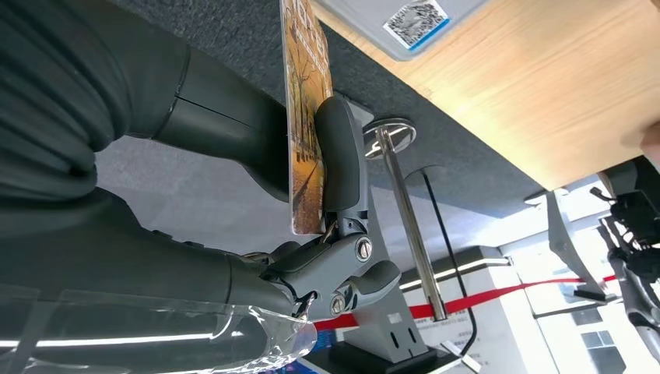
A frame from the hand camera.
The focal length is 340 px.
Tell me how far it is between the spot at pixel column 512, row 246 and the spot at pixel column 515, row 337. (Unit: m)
1.36 m.
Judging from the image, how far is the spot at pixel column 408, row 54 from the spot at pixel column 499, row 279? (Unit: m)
5.71 m.
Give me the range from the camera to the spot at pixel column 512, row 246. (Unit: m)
5.30 m.
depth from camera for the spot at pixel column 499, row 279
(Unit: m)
5.08 m.
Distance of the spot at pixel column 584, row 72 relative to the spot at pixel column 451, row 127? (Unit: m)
1.67 m.
